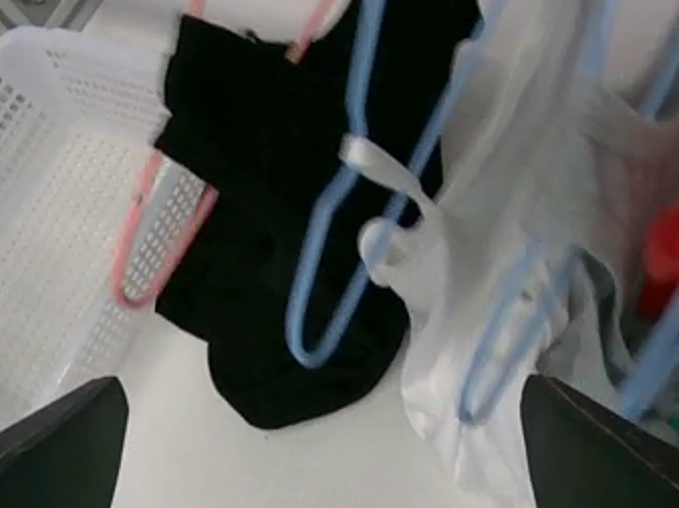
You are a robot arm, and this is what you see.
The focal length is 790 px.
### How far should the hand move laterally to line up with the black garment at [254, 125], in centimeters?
Something like 2.9 centimeters to the left.

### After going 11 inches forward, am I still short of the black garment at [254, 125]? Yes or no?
No

